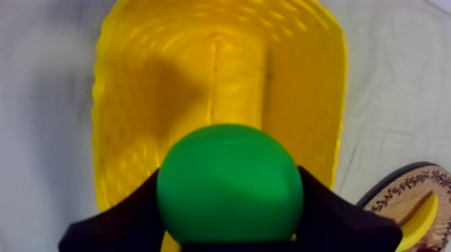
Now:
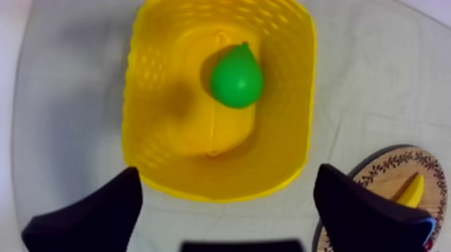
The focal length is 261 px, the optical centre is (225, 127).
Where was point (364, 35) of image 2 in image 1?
[387, 38]
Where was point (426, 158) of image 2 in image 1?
[442, 176]
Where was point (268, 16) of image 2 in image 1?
[281, 19]
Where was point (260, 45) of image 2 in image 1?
[266, 52]
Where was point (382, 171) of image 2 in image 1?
[398, 193]
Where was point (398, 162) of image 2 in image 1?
[414, 183]
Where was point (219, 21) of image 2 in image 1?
[215, 22]
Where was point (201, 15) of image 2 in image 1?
[192, 15]
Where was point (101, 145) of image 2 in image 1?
[78, 173]
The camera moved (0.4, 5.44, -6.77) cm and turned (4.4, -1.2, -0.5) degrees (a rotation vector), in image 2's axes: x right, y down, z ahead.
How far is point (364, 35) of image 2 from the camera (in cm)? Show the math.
In image 1: (387, 38)
Lens distortion: too large to triangulate
Depth ≈ 37.6 cm
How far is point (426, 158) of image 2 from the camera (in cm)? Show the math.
In image 1: (442, 176)
Lens distortion: too large to triangulate
Depth ≈ 37.9 cm
